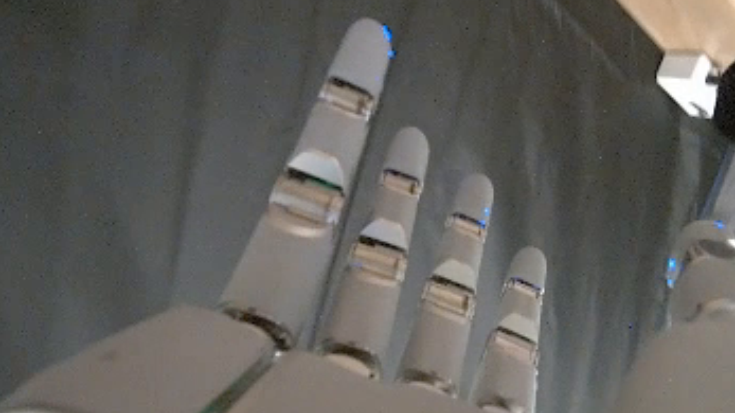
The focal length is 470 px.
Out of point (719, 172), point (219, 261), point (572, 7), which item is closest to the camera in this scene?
point (219, 261)

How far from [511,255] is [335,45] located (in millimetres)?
376

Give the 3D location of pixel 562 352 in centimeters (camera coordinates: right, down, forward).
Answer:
(36.7, 25.2, 81.1)

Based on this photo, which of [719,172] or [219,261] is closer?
[219,261]

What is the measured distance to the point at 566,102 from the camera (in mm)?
697

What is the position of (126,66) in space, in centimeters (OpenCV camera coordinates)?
(-21.3, -11.3, 50.8)

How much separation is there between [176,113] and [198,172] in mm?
56

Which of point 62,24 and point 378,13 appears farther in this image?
point 378,13

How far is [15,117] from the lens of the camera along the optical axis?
489 mm

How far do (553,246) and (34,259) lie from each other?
663 mm

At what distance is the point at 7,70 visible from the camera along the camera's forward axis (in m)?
0.481

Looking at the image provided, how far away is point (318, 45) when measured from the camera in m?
0.561

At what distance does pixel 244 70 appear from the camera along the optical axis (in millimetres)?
541

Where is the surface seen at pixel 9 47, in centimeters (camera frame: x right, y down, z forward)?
(-28.7, -11.5, 47.9)

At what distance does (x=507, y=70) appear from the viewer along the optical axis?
64.9cm

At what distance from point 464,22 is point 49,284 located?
0.523 m

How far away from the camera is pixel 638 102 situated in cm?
75.5

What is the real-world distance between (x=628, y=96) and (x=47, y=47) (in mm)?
744

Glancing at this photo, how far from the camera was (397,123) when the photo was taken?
0.609 meters

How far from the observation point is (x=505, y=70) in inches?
25.50

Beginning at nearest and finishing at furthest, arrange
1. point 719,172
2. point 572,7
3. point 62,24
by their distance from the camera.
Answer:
point 62,24 → point 572,7 → point 719,172

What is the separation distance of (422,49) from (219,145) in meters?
0.256
